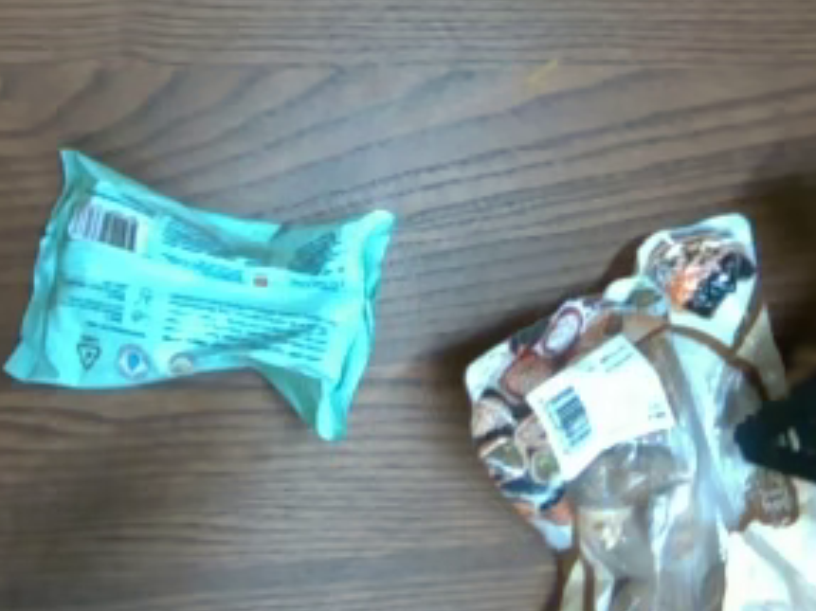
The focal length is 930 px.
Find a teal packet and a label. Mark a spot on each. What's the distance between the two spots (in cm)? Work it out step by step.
Teal packet: at (180, 291), depth ≈ 32.6 cm
Label: at (598, 404), depth ≈ 35.1 cm
Offset across the image ≈ 16.1 cm
Depth offset = 35.1 - 32.6 = 2.5 cm
Straight-line distance = sqrt(offset across the image^2 + depth offset^2) = sqrt(16.1^2 + 2.5^2) = 16.3 cm
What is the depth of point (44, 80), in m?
0.354
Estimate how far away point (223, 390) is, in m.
0.355
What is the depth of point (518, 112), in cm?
38.3
